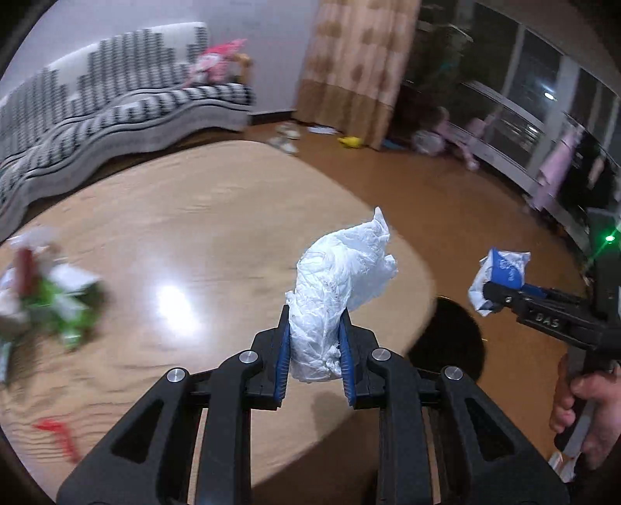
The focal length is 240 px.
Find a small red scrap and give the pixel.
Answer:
(54, 431)

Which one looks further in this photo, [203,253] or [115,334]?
[203,253]

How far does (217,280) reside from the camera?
0.752 ft

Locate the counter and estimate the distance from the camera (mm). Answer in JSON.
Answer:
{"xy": [186, 218], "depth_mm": 285}

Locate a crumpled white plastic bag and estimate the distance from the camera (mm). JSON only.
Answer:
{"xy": [342, 288], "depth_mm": 115}

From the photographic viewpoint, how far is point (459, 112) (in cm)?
202.8

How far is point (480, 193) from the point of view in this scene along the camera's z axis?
66.92 inches

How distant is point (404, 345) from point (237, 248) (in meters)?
0.207

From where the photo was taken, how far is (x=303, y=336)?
10.2 centimetres

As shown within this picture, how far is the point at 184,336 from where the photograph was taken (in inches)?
7.14

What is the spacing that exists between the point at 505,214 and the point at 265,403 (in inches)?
91.18

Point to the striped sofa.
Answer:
[117,105]

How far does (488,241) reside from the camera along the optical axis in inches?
46.79

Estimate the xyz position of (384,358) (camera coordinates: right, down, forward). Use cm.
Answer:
(2.5, 3.6, 7.3)

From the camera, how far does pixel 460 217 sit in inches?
51.40

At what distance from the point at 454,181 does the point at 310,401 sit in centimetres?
209.8

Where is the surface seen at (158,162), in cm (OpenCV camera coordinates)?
(-30.4, -17.6, 38.1)

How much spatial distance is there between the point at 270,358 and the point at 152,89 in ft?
4.885

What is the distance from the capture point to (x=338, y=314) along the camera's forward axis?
0.109 m

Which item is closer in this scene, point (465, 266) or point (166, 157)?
point (166, 157)

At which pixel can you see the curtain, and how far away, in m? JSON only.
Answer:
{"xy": [349, 58], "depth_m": 1.454}

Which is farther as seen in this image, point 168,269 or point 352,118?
point 352,118
